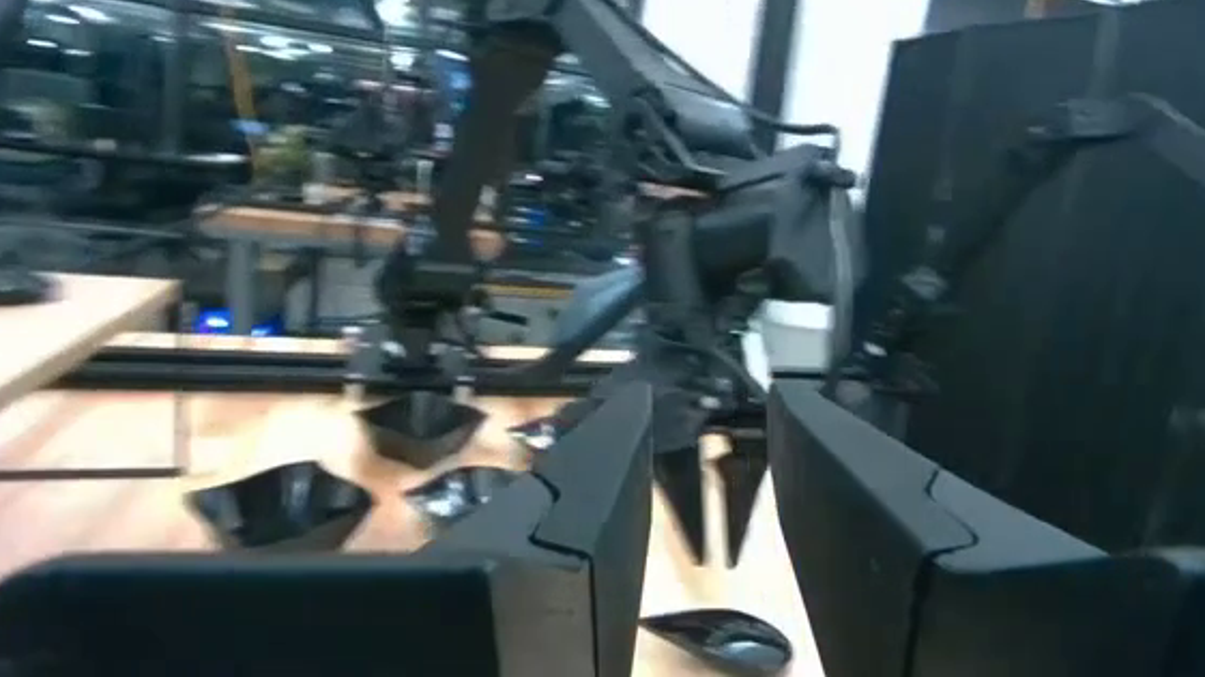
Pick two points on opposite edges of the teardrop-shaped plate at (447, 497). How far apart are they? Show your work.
Real size ≈ 7.6 cm
Edge pixels: (418, 512), (509, 469)
Apparent size = √((509 − 418)² + (512 − 469)²) = 101 px
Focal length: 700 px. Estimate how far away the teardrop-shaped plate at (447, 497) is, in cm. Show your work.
Distance = focal length × real size ÷ apparent size = 700 × 7.6 ÷ 101 = 52.7 cm
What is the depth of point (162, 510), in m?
0.482
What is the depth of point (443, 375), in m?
0.740
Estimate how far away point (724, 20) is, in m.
3.892
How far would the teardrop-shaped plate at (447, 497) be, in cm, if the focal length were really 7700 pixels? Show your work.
Distance = focal length × real size ÷ apparent size = 7700 × 7.6 ÷ 101 = 579.4 cm
